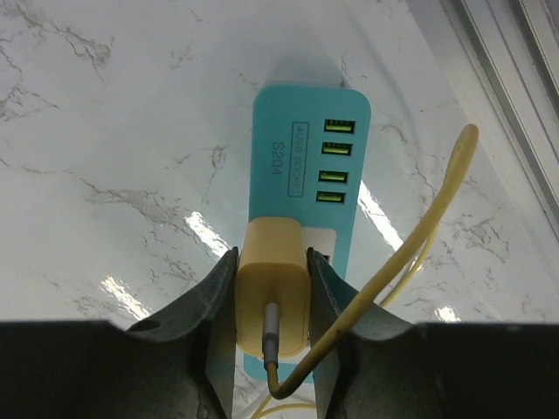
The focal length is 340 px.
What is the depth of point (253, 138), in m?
0.14
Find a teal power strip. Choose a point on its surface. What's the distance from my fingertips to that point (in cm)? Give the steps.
Where the fingertips would meet: at (273, 258), depth: about 14.9 cm
Teal power strip: at (309, 128), depth: about 14.4 cm
Forward = object depth - fingertip depth = 14.4 - 14.9 = -0.5 cm
Right of the fingertips: about 1.5 cm
Down from the fingertips: about -5.5 cm
Straight-line distance = sqrt(forward^2 + right^2 + down^2) = sqrt((-0.5)^2 + 1.5^2 + (-5.5)^2) = 5.7 cm
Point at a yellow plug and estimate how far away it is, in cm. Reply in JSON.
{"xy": [272, 274], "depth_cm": 12.0}
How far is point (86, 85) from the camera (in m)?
0.17
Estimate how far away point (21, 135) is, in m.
0.18
